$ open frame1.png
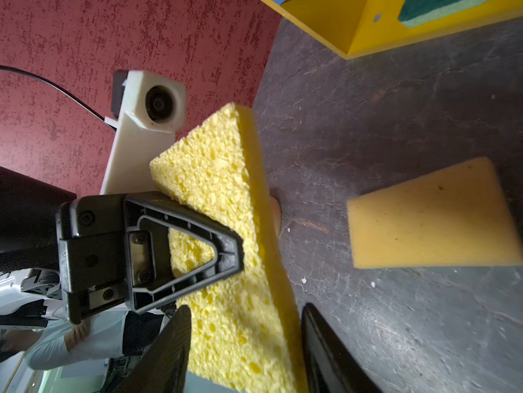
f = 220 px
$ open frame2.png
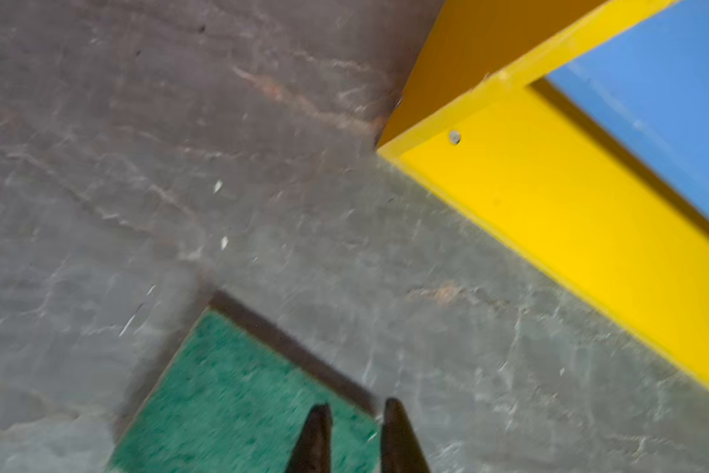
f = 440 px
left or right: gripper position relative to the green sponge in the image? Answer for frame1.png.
left
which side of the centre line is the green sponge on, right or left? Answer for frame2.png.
left
